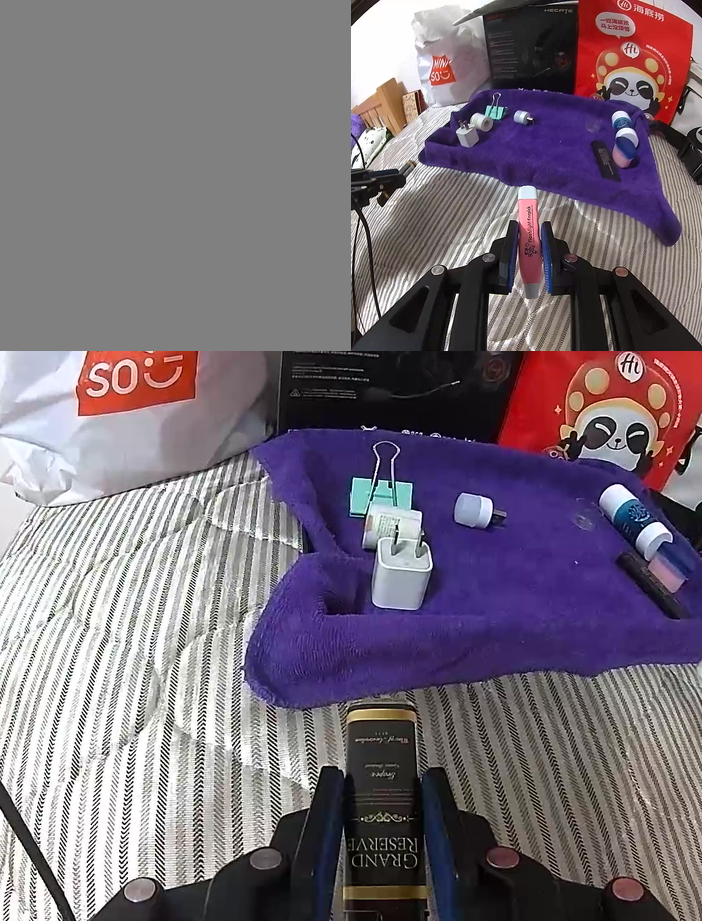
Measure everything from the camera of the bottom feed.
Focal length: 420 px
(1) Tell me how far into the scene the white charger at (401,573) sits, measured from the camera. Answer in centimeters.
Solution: 20.1 centimeters
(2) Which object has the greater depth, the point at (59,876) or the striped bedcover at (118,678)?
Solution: the striped bedcover at (118,678)
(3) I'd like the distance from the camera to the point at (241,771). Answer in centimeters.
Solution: 16.0 centimeters
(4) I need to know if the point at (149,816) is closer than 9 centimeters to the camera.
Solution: no
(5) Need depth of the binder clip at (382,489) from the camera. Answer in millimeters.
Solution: 269 millimeters
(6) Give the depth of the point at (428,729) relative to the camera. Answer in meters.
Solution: 0.179 meters
